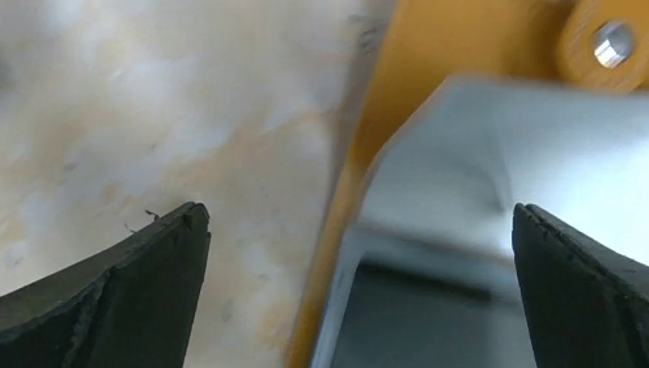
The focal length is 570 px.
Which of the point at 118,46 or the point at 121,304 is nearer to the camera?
the point at 121,304

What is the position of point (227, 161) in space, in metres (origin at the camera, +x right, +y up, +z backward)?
(-0.027, 0.006, -0.160)

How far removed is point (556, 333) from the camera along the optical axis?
11.6 centimetres

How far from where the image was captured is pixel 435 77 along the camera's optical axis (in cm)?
13.9

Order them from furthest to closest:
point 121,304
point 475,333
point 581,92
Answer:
point 475,333, point 581,92, point 121,304

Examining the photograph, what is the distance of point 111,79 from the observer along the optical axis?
15.6 centimetres

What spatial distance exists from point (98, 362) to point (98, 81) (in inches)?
3.49

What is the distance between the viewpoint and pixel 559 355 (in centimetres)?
11.4

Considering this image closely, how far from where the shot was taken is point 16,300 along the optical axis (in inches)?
3.53

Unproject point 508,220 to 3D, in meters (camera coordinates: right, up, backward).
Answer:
(0.048, -0.010, -0.147)

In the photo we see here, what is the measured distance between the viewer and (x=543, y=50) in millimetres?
133

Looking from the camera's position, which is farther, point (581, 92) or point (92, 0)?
point (92, 0)

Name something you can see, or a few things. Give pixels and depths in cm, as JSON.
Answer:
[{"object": "silvery credit cards", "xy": [568, 161], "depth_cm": 13.8}, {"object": "card holder", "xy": [450, 29], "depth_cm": 13.6}]

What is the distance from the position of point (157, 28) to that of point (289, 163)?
5.2 cm

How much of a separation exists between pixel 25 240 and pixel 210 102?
0.200 feet

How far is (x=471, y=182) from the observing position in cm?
14.2

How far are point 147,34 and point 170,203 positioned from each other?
0.154 feet

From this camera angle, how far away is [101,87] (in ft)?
0.513
